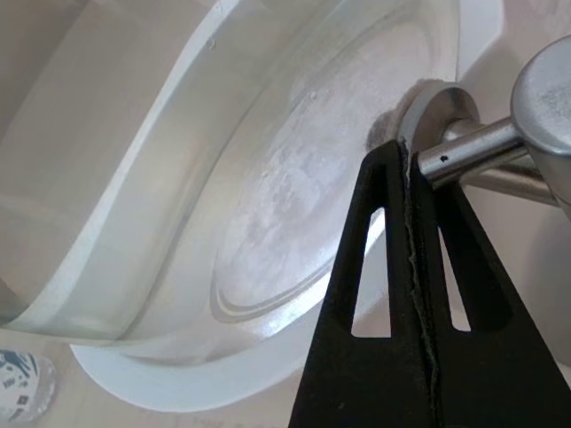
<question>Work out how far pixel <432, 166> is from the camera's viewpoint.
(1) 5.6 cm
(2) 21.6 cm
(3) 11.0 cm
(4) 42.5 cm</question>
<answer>(3) 11.0 cm</answer>
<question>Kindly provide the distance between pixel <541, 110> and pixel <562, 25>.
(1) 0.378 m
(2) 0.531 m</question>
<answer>(1) 0.378 m</answer>
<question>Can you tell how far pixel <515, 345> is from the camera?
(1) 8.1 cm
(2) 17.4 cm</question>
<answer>(1) 8.1 cm</answer>
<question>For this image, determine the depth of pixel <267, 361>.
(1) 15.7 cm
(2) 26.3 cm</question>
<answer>(1) 15.7 cm</answer>
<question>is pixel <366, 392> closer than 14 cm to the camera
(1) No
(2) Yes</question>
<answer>(2) Yes</answer>
